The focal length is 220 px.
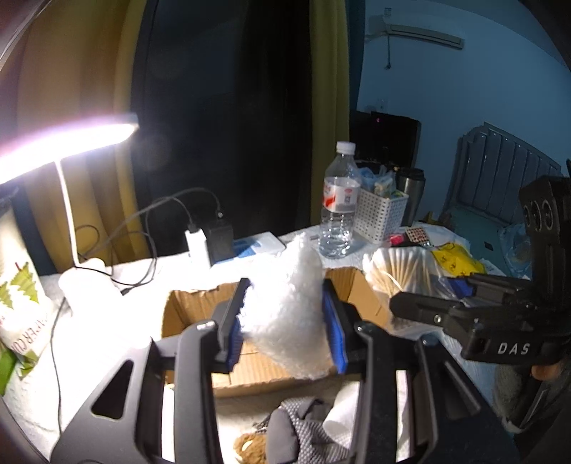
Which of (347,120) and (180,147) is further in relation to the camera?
(347,120)

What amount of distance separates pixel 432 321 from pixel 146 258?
605 mm

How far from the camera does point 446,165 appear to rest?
1.521 metres

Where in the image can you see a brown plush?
[250, 446]

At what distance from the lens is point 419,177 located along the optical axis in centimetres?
47.4

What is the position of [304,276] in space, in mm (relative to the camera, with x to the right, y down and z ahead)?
(10, 22, 105)

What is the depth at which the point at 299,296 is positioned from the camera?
0.096 m

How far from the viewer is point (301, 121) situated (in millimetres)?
876

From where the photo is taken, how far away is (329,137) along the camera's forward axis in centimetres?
90.5

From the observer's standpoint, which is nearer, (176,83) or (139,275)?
(139,275)

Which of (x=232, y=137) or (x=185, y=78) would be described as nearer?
(x=185, y=78)

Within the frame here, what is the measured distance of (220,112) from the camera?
64.7 cm

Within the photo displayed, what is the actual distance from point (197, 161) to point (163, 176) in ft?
0.404

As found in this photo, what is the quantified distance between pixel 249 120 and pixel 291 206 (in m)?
0.464

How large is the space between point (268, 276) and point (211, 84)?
738mm

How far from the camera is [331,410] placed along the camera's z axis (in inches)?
6.30

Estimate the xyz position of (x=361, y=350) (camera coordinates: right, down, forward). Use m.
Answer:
(0.029, 0.045, 0.069)

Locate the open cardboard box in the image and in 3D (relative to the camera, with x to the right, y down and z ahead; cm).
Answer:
(193, 307), at (-11.5, 9.8, 25.0)

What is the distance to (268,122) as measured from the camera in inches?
30.88
